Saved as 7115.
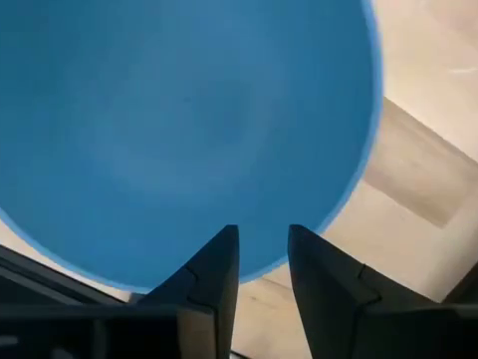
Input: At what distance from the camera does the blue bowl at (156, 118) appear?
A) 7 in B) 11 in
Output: A
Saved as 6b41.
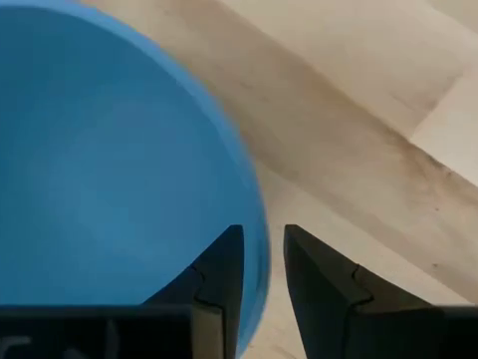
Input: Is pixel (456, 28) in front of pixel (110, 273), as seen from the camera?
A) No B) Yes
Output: B
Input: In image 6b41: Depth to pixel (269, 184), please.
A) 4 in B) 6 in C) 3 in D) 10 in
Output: B
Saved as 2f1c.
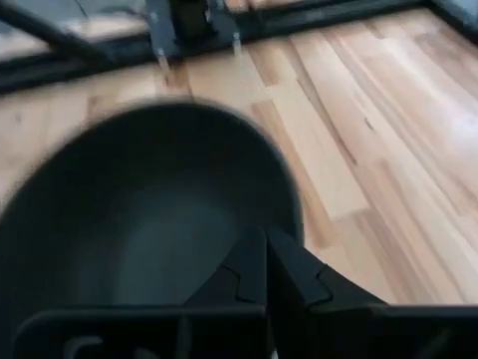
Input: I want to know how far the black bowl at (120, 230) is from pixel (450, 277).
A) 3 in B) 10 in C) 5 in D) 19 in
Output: B
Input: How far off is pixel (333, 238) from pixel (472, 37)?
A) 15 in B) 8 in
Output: A
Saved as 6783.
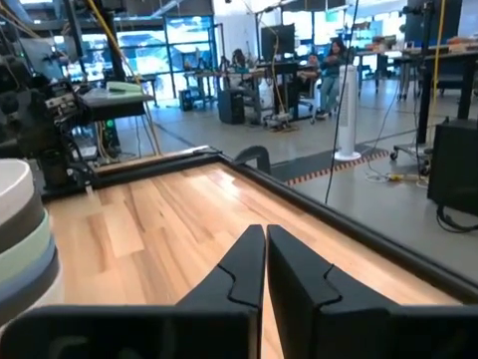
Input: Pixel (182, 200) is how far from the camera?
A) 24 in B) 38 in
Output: A
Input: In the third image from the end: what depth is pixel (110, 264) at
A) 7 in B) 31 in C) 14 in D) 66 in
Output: A
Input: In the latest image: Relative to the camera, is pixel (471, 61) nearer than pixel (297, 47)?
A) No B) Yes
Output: B
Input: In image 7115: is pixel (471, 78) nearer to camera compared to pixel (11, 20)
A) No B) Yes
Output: A
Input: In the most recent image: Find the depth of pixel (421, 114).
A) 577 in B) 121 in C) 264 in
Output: B
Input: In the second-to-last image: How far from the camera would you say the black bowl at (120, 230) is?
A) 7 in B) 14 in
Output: A
